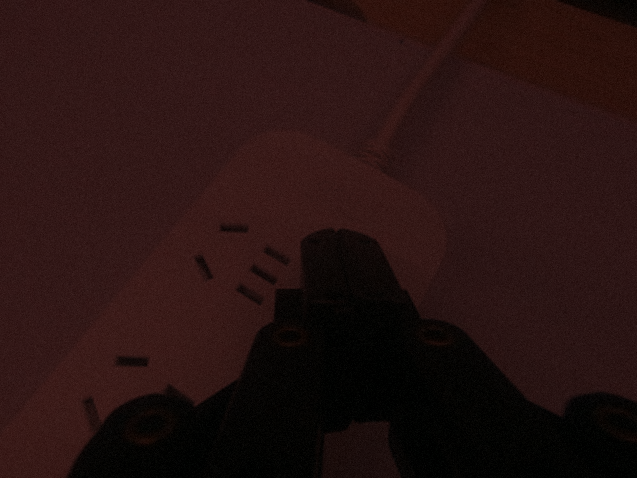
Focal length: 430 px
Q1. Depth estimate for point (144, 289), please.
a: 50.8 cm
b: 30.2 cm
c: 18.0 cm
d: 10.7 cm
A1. d

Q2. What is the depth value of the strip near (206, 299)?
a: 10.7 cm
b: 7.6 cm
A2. a

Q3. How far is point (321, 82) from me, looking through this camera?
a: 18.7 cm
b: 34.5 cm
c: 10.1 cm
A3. a

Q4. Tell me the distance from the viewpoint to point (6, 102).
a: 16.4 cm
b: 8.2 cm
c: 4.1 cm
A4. a

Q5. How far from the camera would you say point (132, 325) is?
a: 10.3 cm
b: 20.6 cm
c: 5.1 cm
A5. a

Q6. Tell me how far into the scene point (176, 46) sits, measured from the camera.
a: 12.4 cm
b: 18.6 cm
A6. b

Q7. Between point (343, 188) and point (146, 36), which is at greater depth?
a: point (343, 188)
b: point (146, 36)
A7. b

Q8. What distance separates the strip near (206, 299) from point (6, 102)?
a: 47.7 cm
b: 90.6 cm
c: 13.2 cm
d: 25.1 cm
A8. c

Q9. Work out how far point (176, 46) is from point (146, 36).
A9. 1.5 cm

